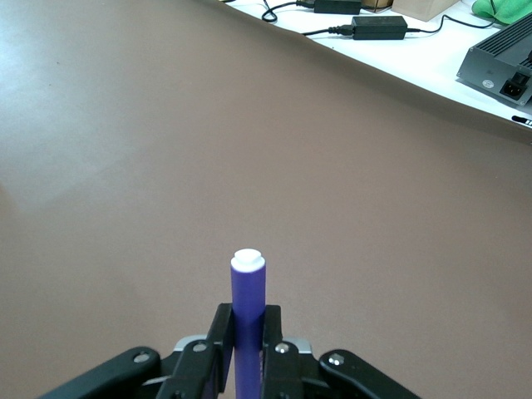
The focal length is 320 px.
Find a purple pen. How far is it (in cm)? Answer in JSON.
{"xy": [248, 265], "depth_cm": 13.6}
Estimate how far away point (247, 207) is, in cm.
38.3
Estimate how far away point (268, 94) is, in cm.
52.4
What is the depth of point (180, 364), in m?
0.107
